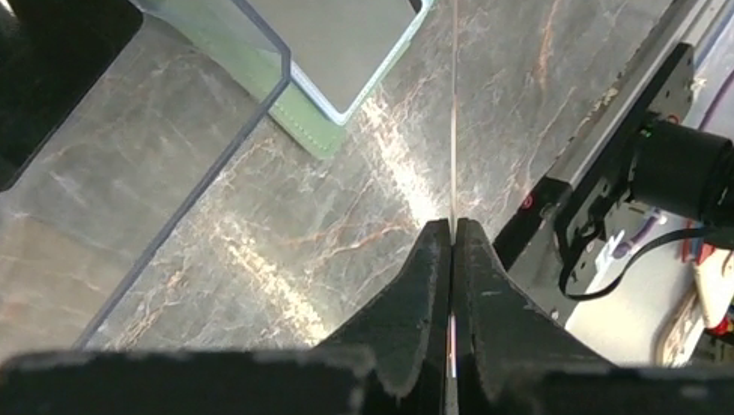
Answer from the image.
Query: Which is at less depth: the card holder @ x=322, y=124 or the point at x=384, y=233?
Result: The card holder @ x=322, y=124.
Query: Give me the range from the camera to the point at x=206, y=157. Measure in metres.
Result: Approx. 0.209 metres.
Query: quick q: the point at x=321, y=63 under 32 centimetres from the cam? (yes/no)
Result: Yes.
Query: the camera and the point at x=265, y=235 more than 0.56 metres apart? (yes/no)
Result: No.
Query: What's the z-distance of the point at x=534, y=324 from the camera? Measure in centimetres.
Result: Approx. 8.6 centimetres.
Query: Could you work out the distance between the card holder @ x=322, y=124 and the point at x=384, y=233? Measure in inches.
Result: Approx. 2.8 inches.
